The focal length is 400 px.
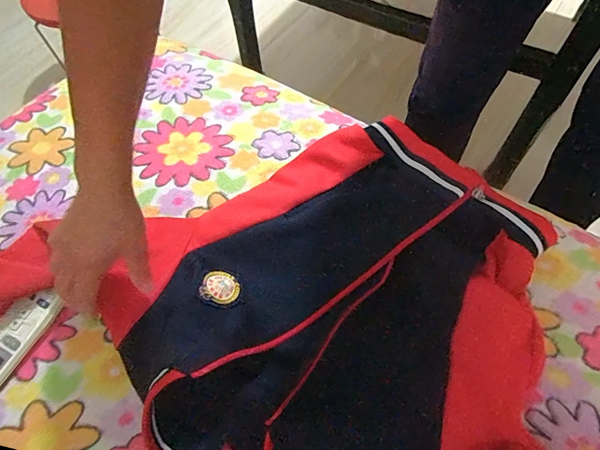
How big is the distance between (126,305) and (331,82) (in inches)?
44.24

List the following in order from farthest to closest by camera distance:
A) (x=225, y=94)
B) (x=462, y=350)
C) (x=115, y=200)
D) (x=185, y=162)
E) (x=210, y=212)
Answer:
(x=225, y=94)
(x=185, y=162)
(x=210, y=212)
(x=462, y=350)
(x=115, y=200)

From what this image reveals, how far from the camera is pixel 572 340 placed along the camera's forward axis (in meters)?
0.42

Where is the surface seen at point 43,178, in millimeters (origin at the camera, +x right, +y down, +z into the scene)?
(-367, -67, 559)

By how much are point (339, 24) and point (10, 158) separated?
1.16 metres

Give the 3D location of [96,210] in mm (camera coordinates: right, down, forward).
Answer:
(-177, -13, 340)

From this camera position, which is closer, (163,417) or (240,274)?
(163,417)

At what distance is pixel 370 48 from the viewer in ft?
4.40

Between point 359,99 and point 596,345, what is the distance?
1.03 metres

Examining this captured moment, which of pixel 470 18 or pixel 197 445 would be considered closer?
pixel 197 445

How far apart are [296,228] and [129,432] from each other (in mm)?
277

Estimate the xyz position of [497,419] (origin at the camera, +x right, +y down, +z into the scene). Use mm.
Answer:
(180, 178, 364)

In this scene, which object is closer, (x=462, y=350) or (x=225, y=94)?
(x=462, y=350)

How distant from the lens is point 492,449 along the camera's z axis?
35.6 cm

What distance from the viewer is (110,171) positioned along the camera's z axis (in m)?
0.34

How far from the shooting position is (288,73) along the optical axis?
136.1 centimetres

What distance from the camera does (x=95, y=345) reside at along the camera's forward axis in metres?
0.43

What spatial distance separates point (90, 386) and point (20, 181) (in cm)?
32.6

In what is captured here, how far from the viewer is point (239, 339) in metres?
0.42

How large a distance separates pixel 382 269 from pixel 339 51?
1.14 meters

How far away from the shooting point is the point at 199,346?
41.9 centimetres

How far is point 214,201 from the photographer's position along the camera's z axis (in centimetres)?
52.8

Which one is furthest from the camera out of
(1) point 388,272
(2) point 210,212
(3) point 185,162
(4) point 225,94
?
(4) point 225,94
